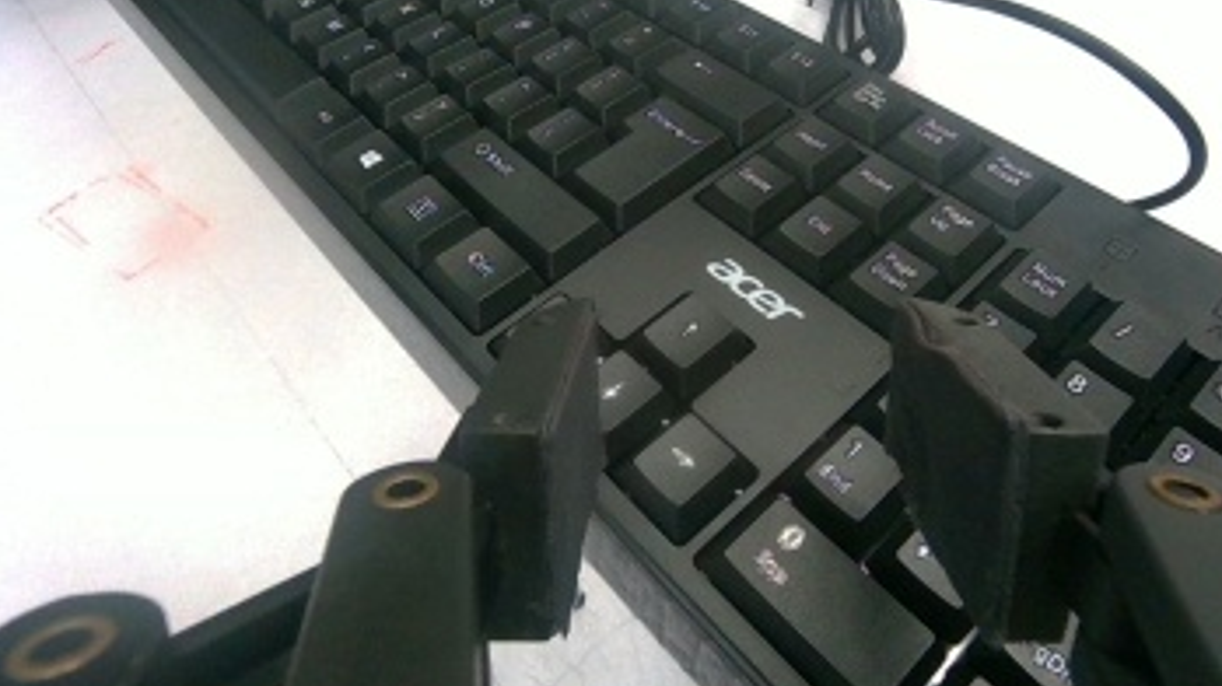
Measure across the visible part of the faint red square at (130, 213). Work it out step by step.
Physical size ≈ 2.5 cm
Edges: (97, 256), (153, 185)
Size in pixels = √((153 − 97)² + (256 − 185)²) = 90 px
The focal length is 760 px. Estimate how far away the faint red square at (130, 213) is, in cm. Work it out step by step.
Distance = focal length × physical size ÷ size in pixels = 760 × 2.5 ÷ 90 = 21.1 cm
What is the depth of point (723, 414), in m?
0.140
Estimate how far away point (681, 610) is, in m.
0.124
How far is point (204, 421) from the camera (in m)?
0.162
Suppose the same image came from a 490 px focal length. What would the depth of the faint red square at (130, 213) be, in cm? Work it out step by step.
Distance = focal length × physical size ÷ size in pixels = 490 × 2.5 ÷ 90 = 13.6 cm
